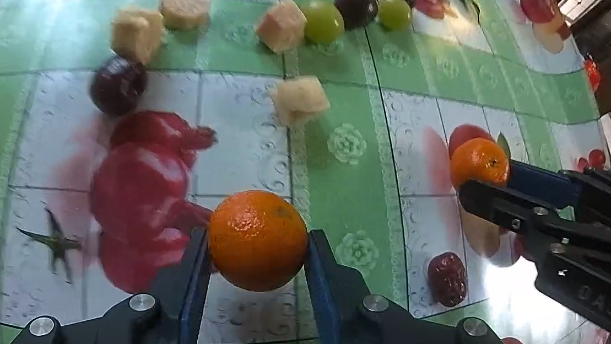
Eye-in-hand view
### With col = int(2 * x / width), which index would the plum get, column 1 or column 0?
column 0

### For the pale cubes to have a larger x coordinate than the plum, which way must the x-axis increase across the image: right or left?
right

